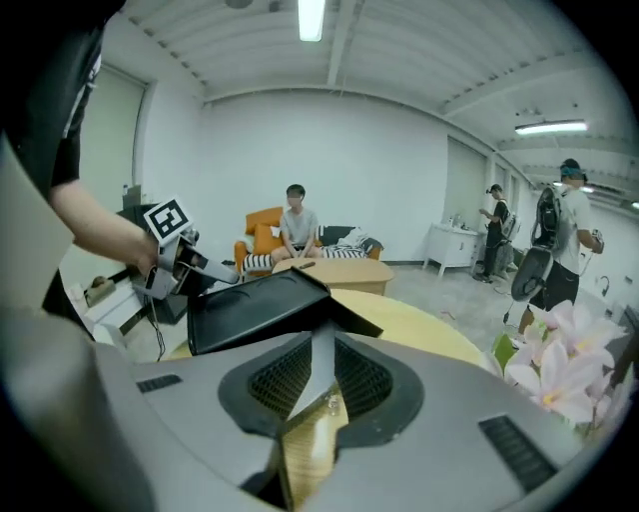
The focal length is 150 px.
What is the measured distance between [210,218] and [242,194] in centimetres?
68.5

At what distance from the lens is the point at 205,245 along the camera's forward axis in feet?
7.229

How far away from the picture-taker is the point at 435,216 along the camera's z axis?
2.289m

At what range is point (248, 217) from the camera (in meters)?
1.900

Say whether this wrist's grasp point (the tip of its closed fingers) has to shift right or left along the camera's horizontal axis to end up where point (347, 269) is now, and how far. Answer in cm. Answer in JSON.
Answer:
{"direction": "right", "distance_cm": 22.6}

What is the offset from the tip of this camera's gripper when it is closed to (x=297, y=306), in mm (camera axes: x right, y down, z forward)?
(-35, 31, 146)

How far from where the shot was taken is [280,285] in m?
0.312

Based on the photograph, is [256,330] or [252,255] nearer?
[256,330]

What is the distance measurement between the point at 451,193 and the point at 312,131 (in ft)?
8.732

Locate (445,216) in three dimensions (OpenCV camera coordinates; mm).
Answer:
(2327, -776, 2309)

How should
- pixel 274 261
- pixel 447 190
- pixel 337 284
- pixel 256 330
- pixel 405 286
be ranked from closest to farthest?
pixel 256 330, pixel 337 284, pixel 274 261, pixel 405 286, pixel 447 190

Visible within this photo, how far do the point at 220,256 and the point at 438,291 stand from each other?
340.3 cm

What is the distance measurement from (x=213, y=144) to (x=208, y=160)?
0.261 m

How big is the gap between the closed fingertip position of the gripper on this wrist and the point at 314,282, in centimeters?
21.2

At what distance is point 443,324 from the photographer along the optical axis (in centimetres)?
27.2

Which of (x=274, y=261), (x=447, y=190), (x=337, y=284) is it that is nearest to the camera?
(x=337, y=284)

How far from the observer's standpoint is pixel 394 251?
2.467m

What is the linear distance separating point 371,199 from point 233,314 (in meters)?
2.358

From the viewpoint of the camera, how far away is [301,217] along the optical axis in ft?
5.515

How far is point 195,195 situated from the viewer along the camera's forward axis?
180.4cm

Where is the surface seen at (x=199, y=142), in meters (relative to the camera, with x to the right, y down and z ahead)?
(-1.929, -1.819, 1.634)

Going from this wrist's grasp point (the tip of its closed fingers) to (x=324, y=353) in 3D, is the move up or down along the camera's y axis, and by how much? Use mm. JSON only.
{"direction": "down", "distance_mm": 98}

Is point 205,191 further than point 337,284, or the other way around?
point 205,191

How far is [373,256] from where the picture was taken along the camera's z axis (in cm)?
173.9

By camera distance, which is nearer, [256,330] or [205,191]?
[256,330]

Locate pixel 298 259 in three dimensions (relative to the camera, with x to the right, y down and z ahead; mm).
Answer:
(-224, 16, 1423)

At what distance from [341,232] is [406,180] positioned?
1373 mm
